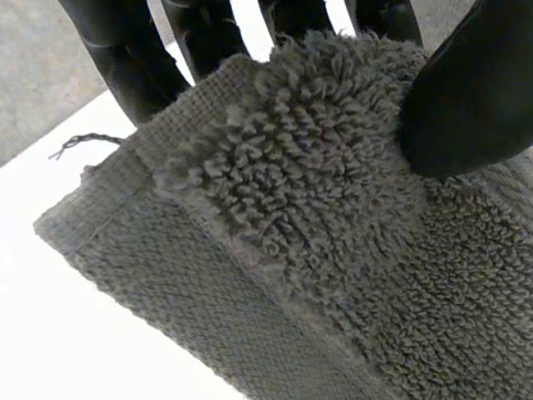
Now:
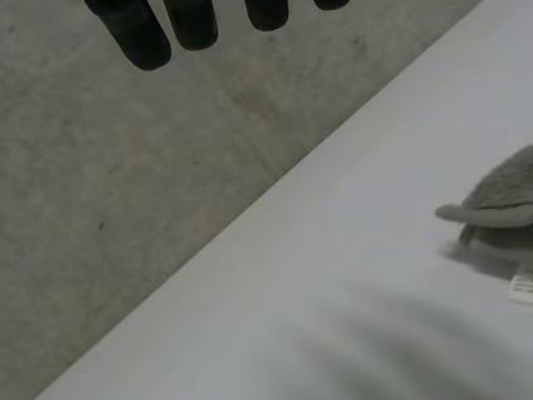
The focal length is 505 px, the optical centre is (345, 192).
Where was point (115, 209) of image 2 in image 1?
out of view
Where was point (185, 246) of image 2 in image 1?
[55, 111]
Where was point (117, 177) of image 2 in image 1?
out of view
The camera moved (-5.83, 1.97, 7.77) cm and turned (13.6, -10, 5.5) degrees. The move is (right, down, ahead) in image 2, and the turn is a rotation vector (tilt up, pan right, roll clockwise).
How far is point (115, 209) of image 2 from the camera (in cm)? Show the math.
Match in image 1: out of view, so can't triangulate
Estimated depth ≈ 58.5 cm
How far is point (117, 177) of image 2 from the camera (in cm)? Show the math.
Match in image 1: out of view, so can't triangulate
Estimated depth ≈ 58.3 cm
